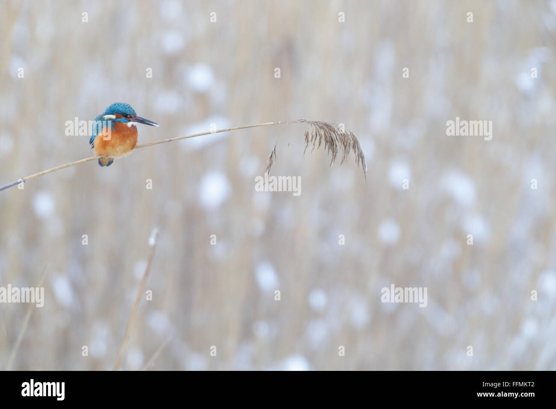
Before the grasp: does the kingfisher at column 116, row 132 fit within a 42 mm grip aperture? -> no
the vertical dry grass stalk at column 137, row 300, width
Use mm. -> 8 mm
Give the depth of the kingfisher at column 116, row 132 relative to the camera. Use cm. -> 85 cm
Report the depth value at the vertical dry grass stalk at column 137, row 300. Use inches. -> 31 in
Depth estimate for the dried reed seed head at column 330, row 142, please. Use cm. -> 77 cm
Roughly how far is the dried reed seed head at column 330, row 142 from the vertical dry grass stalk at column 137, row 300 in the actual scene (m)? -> 0.37 m
